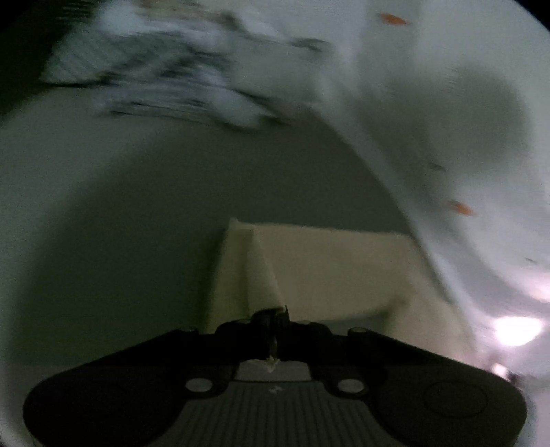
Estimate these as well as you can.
the white carrot-print sheet located at (430,103) depth value (inches) ... 18.8
point (149,213) depth value (inches) ... 7.9
point (127,277) depth value (inches) ... 6.6
point (446,248) depth value (inches) ... 23.7
point (217,235) depth value (inches) ... 9.3
point (93,110) depth value (inches) ... 7.9
